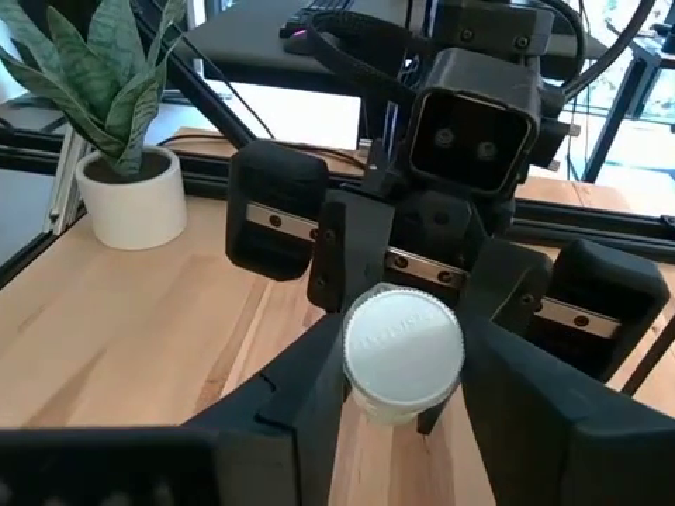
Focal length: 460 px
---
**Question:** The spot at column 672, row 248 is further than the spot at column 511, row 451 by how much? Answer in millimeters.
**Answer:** about 432 mm

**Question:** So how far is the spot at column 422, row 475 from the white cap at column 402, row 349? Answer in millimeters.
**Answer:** about 250 mm

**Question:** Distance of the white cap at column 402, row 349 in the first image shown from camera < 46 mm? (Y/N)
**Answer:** N

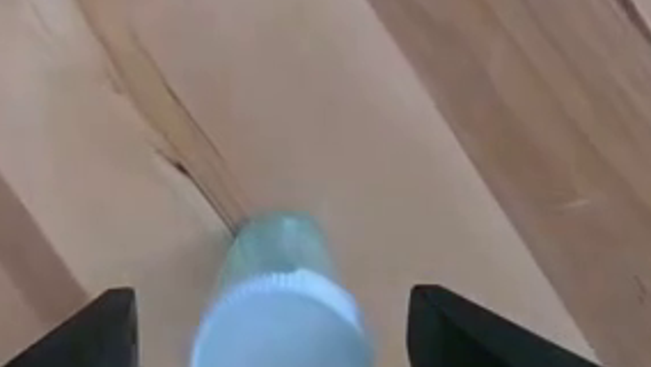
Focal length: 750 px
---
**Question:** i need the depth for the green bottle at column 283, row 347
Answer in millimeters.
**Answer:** about 101 mm

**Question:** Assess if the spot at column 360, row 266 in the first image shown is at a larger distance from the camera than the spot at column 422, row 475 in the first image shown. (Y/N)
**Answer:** N

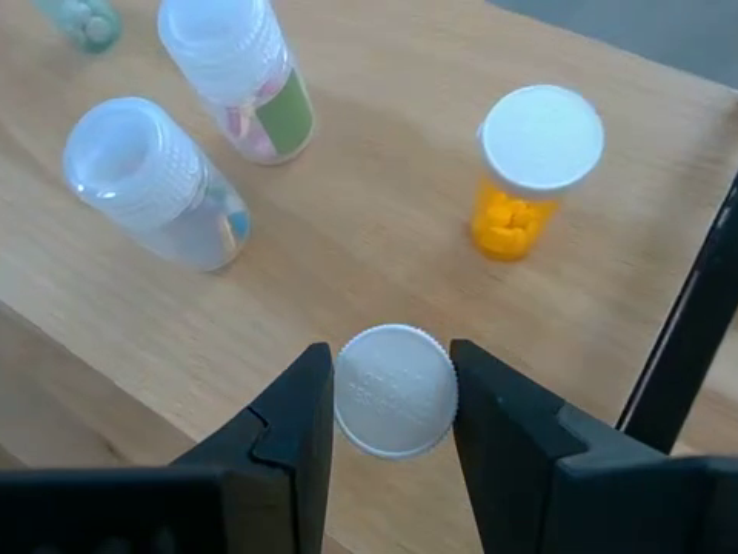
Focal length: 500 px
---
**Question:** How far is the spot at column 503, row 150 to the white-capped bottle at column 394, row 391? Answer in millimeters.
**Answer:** about 59 mm

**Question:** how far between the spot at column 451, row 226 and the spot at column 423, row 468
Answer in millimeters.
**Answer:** about 79 mm

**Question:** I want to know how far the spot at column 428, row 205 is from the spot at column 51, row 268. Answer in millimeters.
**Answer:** about 146 mm

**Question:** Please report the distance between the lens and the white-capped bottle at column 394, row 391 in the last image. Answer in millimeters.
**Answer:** about 95 mm

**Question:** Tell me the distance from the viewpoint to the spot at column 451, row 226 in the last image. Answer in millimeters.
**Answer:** about 171 mm

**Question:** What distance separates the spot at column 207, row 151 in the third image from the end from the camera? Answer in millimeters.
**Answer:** about 634 mm

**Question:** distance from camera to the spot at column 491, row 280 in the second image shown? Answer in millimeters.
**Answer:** about 170 mm

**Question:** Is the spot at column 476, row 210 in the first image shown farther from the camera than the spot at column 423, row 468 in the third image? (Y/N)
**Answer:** Y

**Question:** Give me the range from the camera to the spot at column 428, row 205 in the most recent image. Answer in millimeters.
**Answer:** about 174 mm

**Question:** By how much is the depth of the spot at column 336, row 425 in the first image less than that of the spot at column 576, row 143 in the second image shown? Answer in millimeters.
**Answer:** 73 mm

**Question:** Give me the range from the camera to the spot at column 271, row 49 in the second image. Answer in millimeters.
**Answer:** about 158 mm

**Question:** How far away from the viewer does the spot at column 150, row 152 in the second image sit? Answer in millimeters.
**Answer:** about 161 mm

